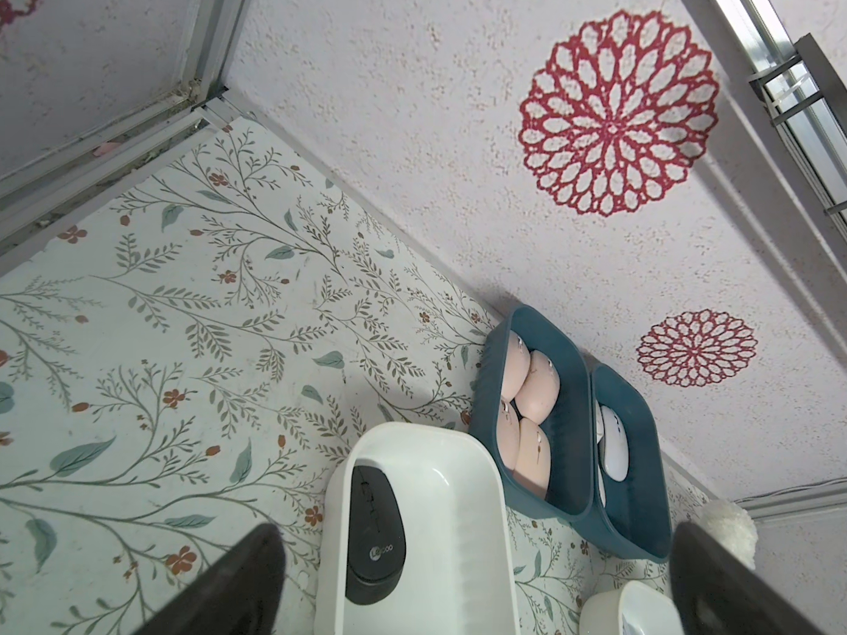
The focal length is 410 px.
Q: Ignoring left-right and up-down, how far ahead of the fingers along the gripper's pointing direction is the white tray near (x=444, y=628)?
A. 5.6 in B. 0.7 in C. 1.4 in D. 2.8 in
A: A.
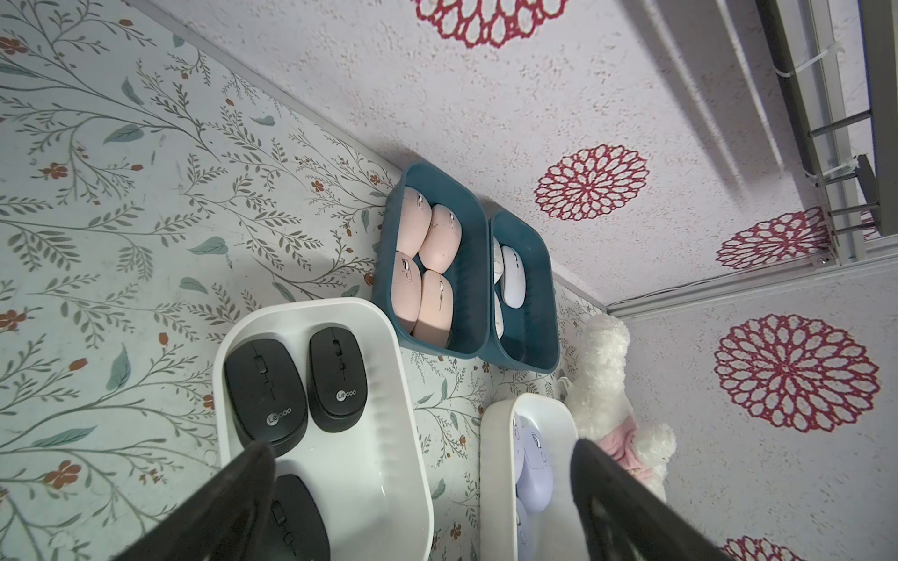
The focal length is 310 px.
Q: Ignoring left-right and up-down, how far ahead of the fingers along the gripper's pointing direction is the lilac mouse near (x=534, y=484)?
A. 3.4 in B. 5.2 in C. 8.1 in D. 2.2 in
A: C.
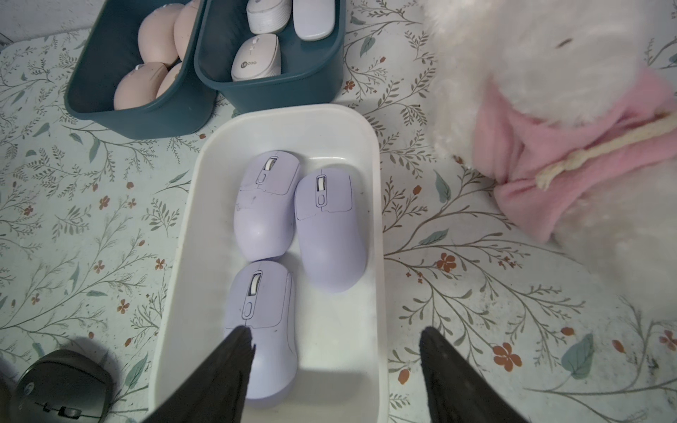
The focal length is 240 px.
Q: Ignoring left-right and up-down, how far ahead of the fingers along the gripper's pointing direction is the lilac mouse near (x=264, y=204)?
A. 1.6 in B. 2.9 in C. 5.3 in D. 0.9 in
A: C.
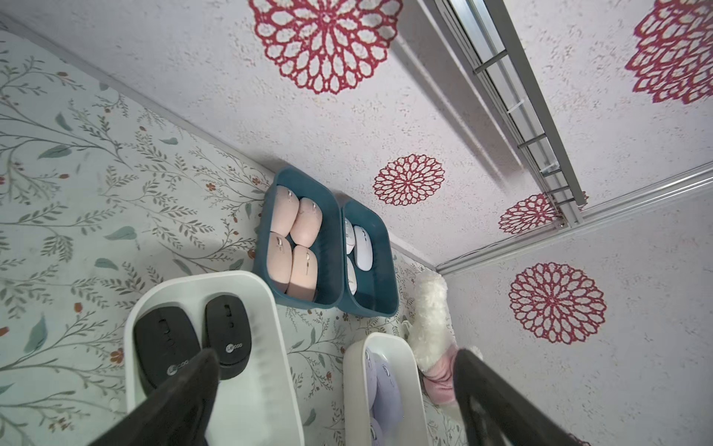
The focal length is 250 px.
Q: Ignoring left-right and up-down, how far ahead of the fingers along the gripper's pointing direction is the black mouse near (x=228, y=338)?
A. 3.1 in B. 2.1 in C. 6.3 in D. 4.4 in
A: C.
